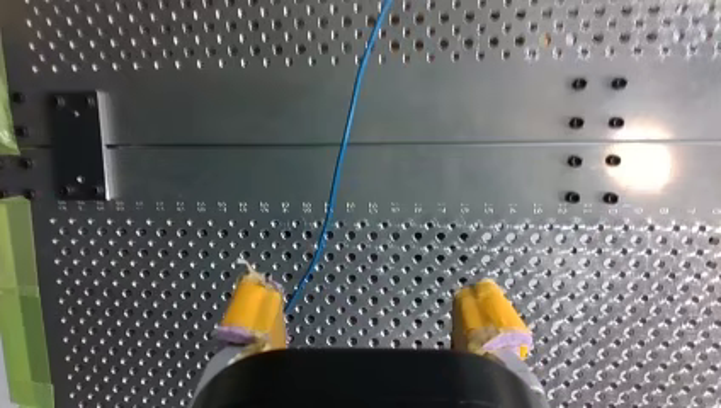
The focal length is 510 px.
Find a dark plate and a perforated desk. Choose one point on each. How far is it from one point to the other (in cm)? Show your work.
Dark plate: pixel (79, 145), depth ≈ 47.4 cm
Perforated desk: pixel (510, 255), depth ≈ 44.3 cm
Offset across the image ≈ 40.2 cm
Depth offset = 47.4 - 44.3 = 3.1 cm
Distance = √(offset across the image² + depth offset²) = √(40.2² + 3.1²) = 40.3 cm
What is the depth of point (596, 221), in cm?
42.8
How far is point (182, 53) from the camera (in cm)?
45.1
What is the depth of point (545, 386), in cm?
45.8
